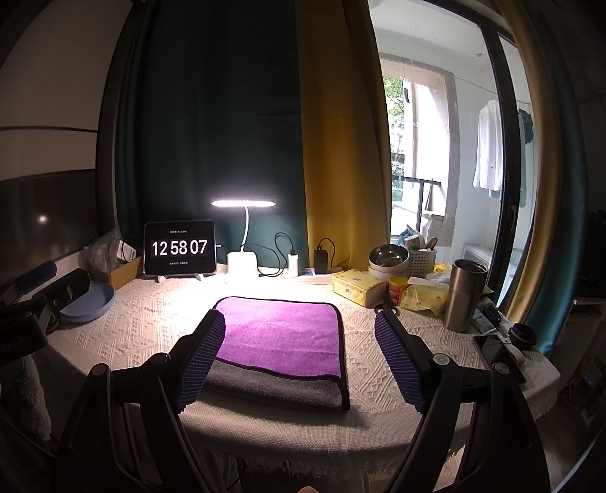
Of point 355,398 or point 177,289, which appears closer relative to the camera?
point 355,398

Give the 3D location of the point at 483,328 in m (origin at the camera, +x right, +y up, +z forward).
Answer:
(0.415, -0.184, 0.384)

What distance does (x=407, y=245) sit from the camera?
2.099 ft

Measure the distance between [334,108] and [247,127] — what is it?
25.8 centimetres

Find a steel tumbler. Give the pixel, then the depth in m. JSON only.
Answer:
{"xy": [464, 296], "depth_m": 0.386}

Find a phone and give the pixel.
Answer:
(496, 353)

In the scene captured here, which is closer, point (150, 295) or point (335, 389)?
point (335, 389)

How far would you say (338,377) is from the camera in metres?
0.302

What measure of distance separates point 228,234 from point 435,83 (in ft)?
8.612

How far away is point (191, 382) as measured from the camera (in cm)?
7.1

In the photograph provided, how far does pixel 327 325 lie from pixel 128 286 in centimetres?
59.3

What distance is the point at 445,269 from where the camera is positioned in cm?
65.3

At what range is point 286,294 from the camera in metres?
0.616

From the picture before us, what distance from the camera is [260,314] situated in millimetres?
513

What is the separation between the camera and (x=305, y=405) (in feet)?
0.870

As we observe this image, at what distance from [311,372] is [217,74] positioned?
82.6cm

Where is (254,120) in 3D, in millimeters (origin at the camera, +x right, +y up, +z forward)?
(-136, 374, 603)

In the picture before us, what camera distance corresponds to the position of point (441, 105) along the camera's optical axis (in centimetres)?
177.5

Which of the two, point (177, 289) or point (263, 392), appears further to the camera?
point (177, 289)
